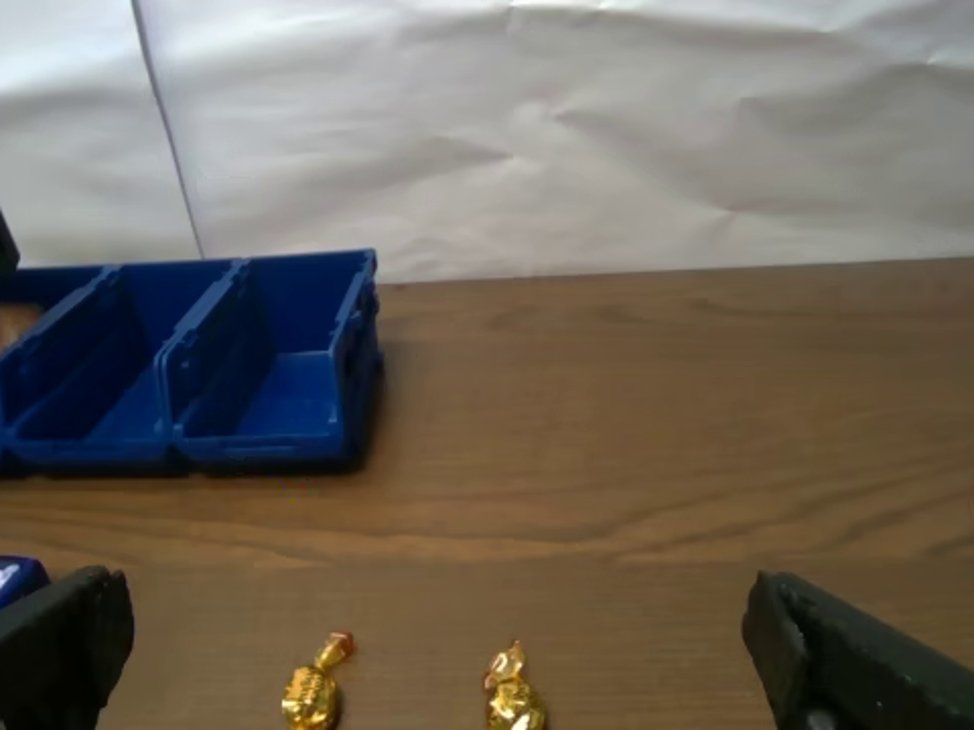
Is the gold candies near (313, 696) less than 10 cm away from the gripper tips or not? Write 1 for yes and 0 for no.
0

